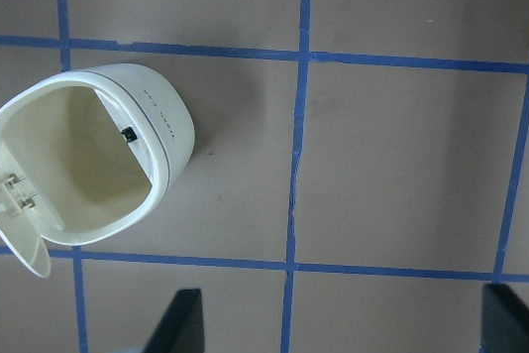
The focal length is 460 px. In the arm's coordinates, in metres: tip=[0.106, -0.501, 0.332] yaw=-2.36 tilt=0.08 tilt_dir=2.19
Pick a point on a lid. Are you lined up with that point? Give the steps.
Lid: pixel (9, 206)
Going straight down, the gripper lands at: (321, 130)
Gap right in the picture ≈ -0.237 m
Gap up in the picture ≈ -0.028 m
Picture right, in the arm's axes = (cos(yaw), sin(yaw)) = (cos(-2.36), sin(-2.36)) = (-0.710, -0.704)
Picture up, in the arm's axes = (-sin(yaw), cos(yaw)) = (0.704, -0.710)
Move = gap right · picture right + gap up · picture up = -0.237 · (-0.710, -0.704) + (-0.028) · (0.704, -0.710) = (0.149, 0.187) m
Goal = tip + move = (0.106, -0.501) + (0.149, 0.187) = (0.255, -0.314) m
Length of the move = √(0.149² + 0.187²) = 0.239 m
Lined up (within 0.02 m)? 0.239 ≥ 0.02, so no
